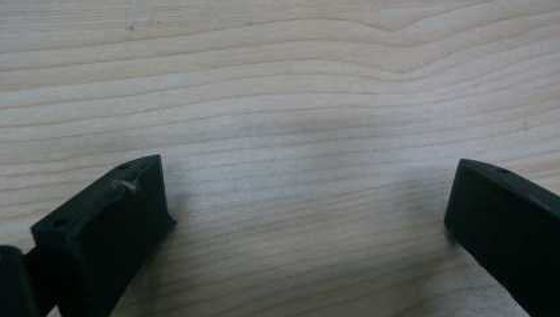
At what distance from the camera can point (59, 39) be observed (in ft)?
0.41

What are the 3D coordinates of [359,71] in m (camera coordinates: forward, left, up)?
(0.121, -0.034, 0.037)

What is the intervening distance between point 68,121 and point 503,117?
16.8 cm

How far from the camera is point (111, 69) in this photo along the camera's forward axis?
0.389 feet

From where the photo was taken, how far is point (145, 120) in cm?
10.9

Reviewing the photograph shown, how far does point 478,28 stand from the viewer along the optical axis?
0.437 feet

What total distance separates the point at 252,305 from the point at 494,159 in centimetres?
9.9

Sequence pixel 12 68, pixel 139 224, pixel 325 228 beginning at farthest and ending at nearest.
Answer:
1. pixel 12 68
2. pixel 325 228
3. pixel 139 224

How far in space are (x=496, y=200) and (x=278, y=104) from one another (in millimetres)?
75

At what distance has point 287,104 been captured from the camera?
11.3 cm

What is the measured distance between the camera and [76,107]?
11.1 centimetres

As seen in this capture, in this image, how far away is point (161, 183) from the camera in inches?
3.11

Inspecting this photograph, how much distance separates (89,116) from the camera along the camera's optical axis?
10.9 centimetres

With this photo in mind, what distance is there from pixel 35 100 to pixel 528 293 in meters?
0.17

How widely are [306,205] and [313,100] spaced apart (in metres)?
0.04

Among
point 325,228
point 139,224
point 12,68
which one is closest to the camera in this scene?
point 139,224

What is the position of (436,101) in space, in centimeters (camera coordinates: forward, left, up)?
(11.5, -6.3, 2.3)

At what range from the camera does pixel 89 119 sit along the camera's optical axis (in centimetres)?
10.9

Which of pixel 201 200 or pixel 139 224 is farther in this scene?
pixel 201 200

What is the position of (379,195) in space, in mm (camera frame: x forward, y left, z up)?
(98, -34, -13)

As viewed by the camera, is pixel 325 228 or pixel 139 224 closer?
pixel 139 224

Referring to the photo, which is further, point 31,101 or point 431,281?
point 31,101

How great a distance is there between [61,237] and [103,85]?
84 mm
